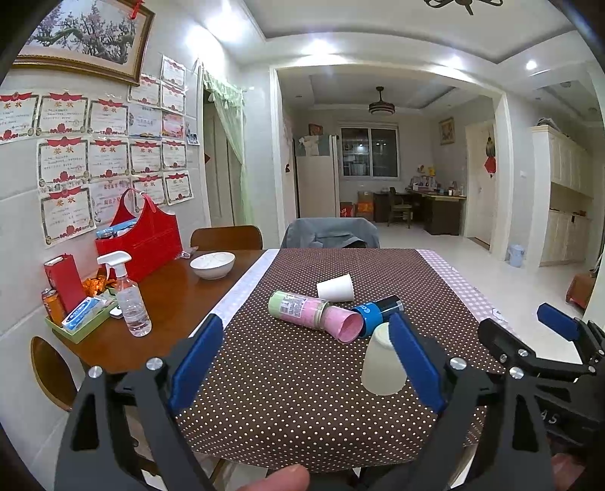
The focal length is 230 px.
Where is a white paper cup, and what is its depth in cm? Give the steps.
Location: (339, 289)
Edges: (317, 292), (353, 287)
Span in the image = sqrt((353 - 317)^2 + (292 - 287)^2) = 36 px
Physical span ≈ 8.8 cm
Distance = focal length * physical span / span in the image = 230 * 8.8 / 36 = 56.2 cm
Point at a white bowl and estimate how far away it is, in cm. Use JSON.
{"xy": [204, 270], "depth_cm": 72.3}
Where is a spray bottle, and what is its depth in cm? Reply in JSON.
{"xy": [137, 319], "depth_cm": 43.9}
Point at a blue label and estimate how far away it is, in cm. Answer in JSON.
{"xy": [373, 316], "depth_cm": 42.9}
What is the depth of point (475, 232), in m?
3.403
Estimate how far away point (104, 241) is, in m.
0.612
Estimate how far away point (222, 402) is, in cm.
29.7
